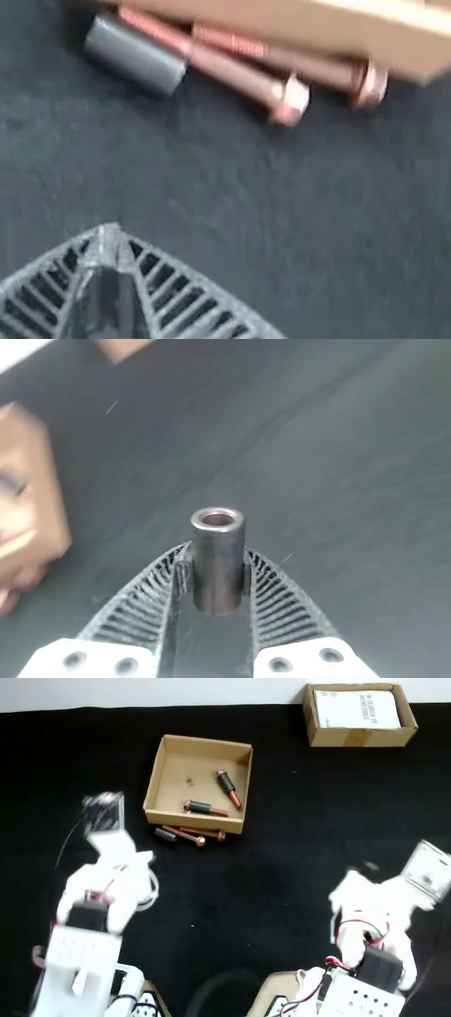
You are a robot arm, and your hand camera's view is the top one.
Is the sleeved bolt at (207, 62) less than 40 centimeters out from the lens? Yes
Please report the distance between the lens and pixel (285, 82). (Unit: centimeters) Around 23.5 centimeters
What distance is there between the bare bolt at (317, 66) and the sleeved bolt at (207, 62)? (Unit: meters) Around 0.039 meters
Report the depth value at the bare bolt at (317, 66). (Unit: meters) Around 0.237 meters
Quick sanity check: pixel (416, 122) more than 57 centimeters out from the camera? No
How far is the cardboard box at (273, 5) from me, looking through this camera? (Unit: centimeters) Around 21.2 centimeters
